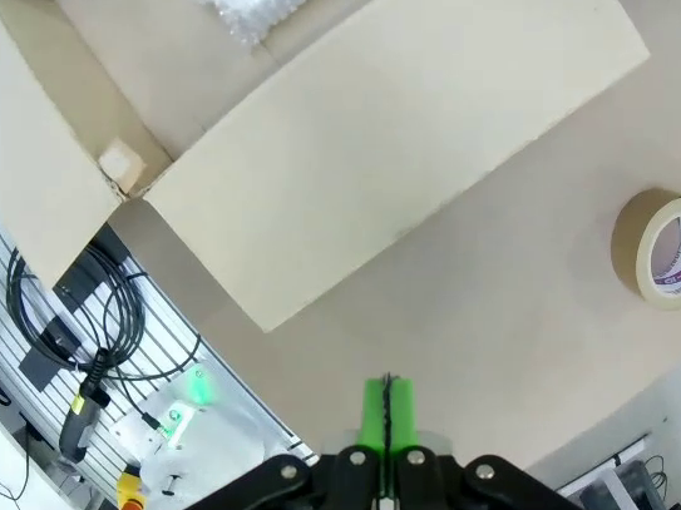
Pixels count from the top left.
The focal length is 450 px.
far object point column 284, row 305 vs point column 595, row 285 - point column 595, row 285
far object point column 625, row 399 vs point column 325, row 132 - point column 625, row 399
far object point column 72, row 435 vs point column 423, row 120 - point column 72, row 435
